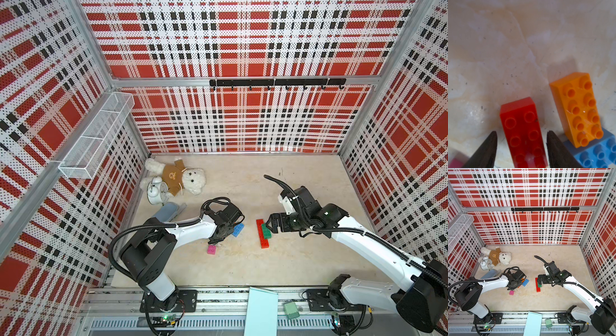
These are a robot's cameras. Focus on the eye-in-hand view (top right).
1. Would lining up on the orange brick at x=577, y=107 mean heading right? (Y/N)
Y.
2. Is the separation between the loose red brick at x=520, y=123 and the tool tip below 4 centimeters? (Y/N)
Y.
